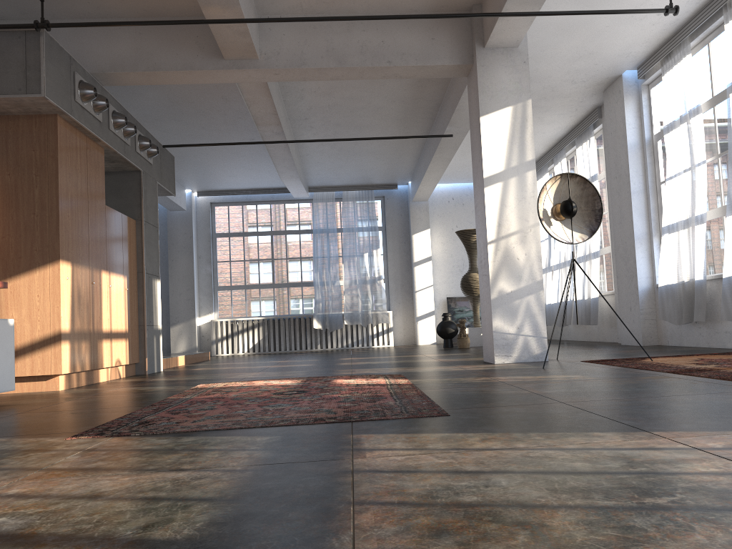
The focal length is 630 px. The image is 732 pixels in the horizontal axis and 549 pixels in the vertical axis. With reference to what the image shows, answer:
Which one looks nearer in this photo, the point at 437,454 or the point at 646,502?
the point at 646,502

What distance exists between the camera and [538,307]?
683 cm

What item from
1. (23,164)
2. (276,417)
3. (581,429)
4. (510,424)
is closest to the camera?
(581,429)

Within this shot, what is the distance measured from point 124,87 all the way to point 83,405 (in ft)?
19.1

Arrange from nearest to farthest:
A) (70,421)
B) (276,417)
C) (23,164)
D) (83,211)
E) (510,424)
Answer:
(510,424) < (276,417) < (70,421) < (23,164) < (83,211)

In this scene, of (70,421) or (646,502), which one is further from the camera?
(70,421)

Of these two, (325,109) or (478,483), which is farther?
(325,109)

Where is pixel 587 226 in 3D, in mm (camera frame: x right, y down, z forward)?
(1995, -636, 6479)

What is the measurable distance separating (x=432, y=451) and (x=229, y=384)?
3.68 metres

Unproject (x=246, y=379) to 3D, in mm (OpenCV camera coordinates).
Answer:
(-1454, 908, 6278)

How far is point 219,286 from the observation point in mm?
15391

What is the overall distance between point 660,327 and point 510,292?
131 inches

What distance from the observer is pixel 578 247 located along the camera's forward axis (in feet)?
38.6

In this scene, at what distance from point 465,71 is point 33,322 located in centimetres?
529

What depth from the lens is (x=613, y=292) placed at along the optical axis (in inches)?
420

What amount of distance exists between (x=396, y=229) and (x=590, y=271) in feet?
19.2

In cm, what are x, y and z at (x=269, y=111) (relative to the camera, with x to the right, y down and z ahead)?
(-170, -243, 868)

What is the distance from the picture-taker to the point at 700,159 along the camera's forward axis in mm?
7732

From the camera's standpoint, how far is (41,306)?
240 inches

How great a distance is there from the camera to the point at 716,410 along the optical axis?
2785 millimetres

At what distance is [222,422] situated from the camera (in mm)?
3203

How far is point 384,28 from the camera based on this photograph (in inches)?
279

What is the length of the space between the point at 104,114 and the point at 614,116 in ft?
23.2
